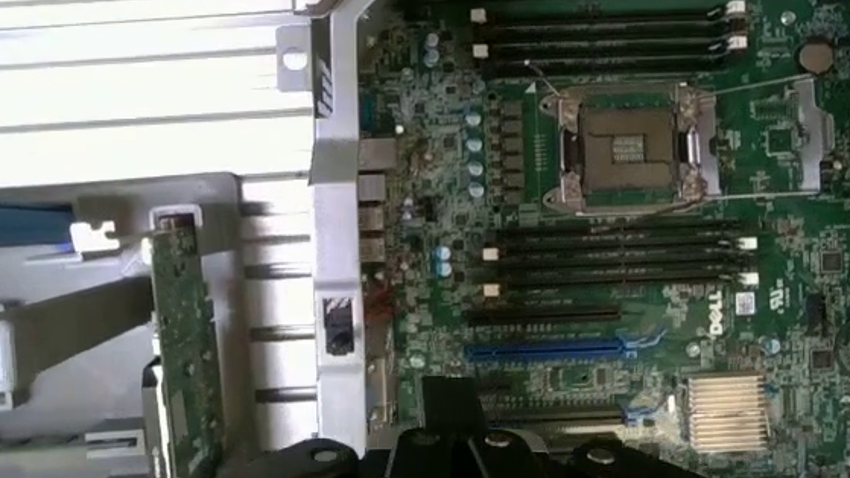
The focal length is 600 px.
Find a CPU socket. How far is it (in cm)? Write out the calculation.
Location: (634, 142)
Edges: (560, 152), (710, 147)
Size in pixels = √((710 − 560)² + (152 − 147)²) = 150 px
Real size ≈ 8.5 cm
Depth = focal length × real size / size in pixels = 600 × 8.5 / 150 = 34.0 cm
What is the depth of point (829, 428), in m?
0.353
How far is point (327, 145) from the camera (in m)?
0.219
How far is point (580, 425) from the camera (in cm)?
35.4
